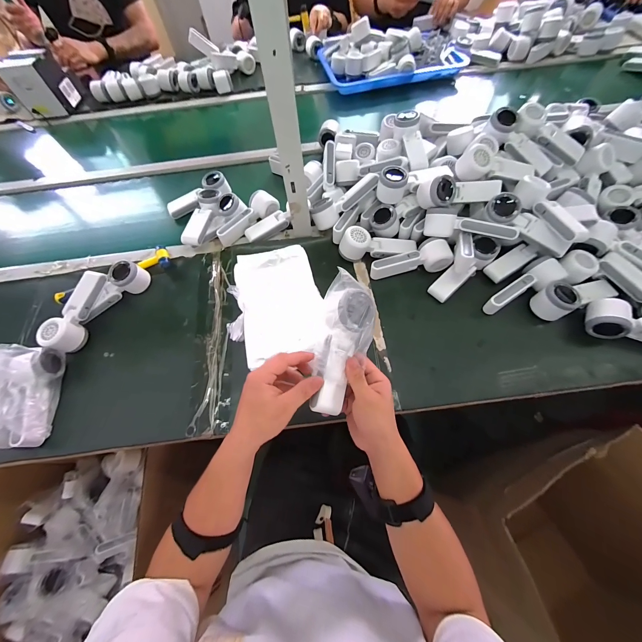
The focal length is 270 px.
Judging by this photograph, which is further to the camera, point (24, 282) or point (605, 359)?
point (24, 282)

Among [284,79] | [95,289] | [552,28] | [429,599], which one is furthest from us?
[552,28]

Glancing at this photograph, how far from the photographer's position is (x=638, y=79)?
91.4cm

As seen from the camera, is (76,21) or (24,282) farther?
(76,21)

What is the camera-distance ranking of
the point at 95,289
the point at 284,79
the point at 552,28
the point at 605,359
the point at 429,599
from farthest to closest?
the point at 552,28
the point at 95,289
the point at 605,359
the point at 284,79
the point at 429,599

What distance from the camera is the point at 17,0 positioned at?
902 millimetres

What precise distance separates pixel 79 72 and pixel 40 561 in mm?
1558

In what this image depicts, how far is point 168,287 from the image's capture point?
61.4 cm

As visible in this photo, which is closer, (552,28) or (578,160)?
(578,160)

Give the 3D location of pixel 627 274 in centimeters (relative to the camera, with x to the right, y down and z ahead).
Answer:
(57.2, -8.7, 51.2)

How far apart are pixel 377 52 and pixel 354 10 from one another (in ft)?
2.21

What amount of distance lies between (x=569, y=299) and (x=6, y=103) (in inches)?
71.28

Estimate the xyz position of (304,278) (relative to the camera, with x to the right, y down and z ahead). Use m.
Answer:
(-0.032, -0.084, 0.541)

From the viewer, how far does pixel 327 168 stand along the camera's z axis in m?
0.65

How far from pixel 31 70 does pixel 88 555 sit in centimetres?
140.3

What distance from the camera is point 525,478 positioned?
1.984 feet

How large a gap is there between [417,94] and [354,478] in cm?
120.4

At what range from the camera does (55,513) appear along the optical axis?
66.8 cm

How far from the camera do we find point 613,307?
0.48 metres

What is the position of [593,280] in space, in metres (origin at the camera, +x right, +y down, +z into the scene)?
(0.537, -0.081, 0.541)

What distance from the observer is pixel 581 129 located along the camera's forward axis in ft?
1.91

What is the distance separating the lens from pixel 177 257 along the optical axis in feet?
2.12

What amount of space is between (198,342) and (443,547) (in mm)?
507
